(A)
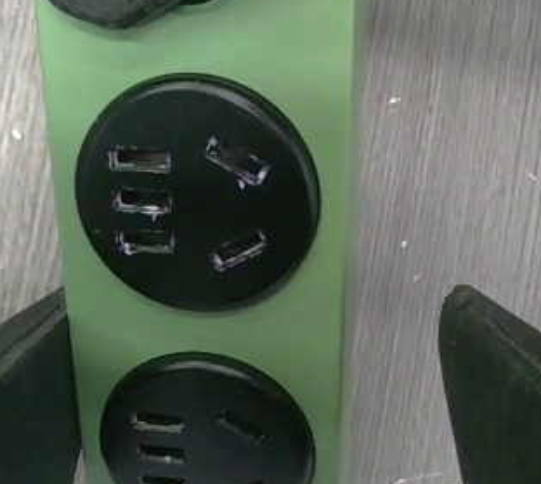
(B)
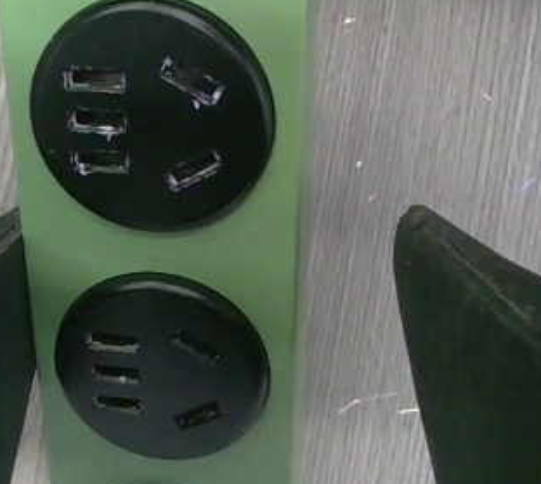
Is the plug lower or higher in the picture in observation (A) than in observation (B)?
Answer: lower
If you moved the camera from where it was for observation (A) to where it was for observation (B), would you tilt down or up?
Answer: down
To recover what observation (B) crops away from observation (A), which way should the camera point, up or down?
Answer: up
